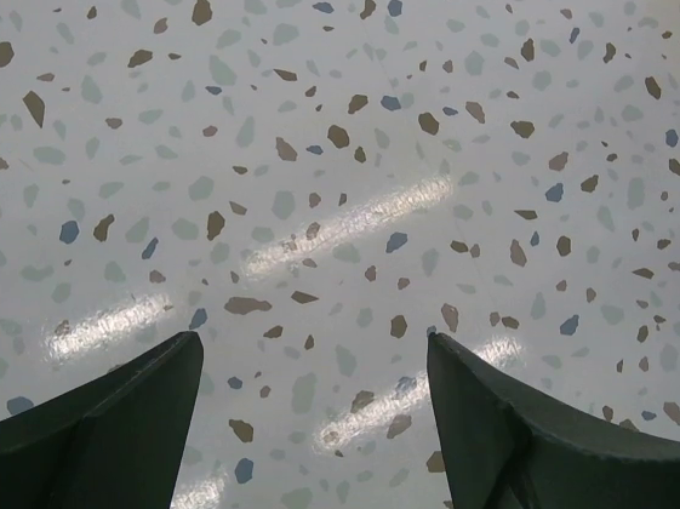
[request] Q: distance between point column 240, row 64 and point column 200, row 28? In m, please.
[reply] about 0.040 m
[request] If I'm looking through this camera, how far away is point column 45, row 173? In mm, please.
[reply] about 317 mm
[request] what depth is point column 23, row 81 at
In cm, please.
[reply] about 32.5 cm
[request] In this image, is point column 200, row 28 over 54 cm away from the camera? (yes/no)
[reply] no
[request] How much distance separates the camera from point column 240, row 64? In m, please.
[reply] about 0.349 m
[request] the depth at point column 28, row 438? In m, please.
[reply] about 0.069 m
